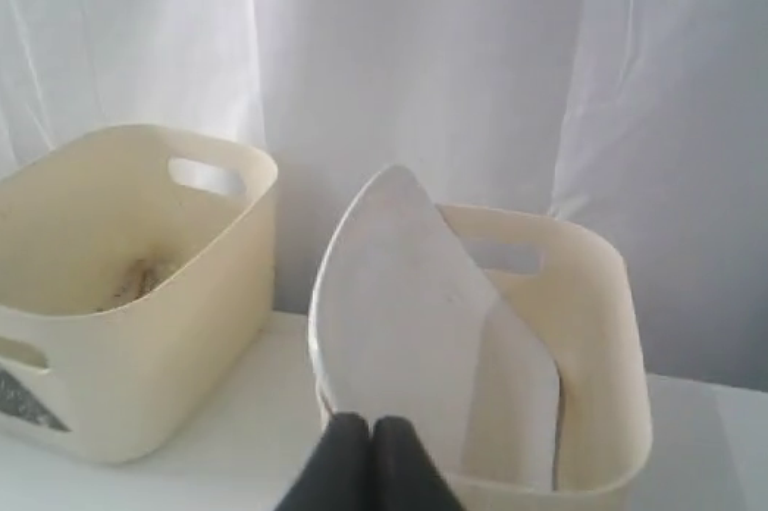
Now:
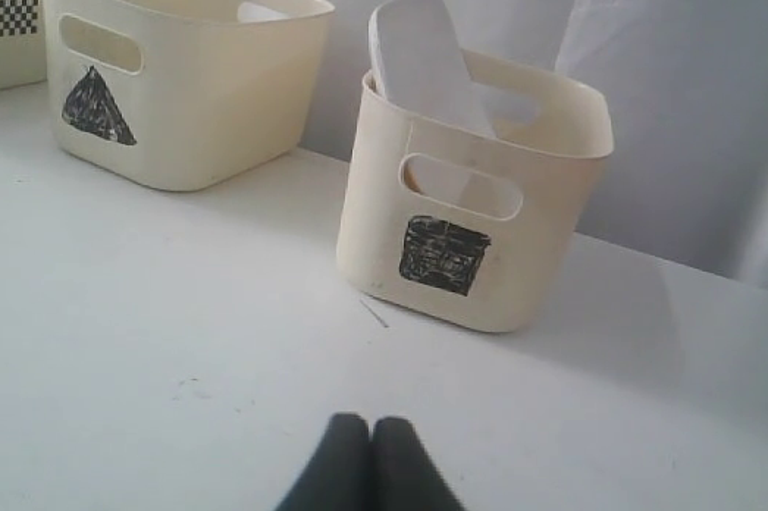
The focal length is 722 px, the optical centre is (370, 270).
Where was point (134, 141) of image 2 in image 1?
[67, 429]
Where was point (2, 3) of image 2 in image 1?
out of view
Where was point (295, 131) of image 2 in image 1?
[262, 305]
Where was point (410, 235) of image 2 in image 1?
out of view
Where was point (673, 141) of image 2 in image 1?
[709, 245]
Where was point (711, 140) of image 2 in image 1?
[756, 239]
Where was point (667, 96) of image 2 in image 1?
[695, 199]
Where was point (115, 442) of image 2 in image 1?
out of view
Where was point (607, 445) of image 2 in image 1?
out of view
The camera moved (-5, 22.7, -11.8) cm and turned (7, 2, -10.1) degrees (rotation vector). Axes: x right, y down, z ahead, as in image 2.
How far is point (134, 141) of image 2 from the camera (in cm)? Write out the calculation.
Same point in image 1: (67, 429)
Lens distortion: small
Without the rotation = (67, 429) rotated by (-7, -2, 10.1) degrees = (-5, 466)
Disparity in y = 466 - 141 = 325 px
Pixels from centre = 466 - 270 = 196 px
Depth = (focal length × move down - pixels from centre × move ahead) / disparity = (722 × 22.7 - 196 × (-11.8)) / 325 = (16389.4 - (-2312.8)) / 325 = 18702.2 / 325 = 57.5 cm
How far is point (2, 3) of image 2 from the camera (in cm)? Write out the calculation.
Same point in image 1: out of view, so can't triangulate
Depth ≈ 66.6 cm
